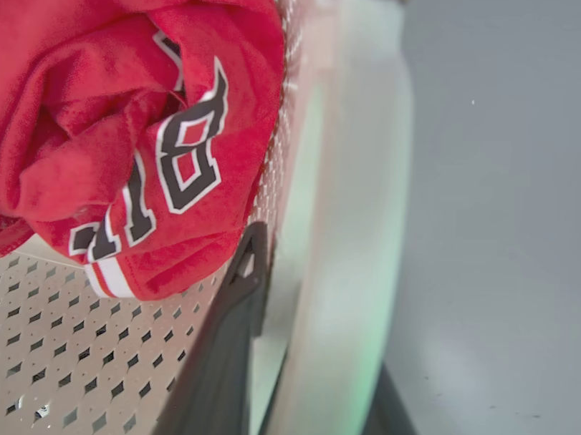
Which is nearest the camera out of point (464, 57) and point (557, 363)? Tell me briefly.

It looks like point (464, 57) is nearer.

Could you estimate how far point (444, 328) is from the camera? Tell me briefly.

The camera is 28.4 cm from point (444, 328).

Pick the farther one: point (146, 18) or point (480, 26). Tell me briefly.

Point (480, 26), I'd say.

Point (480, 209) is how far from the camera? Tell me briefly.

It's 24.8 cm away.

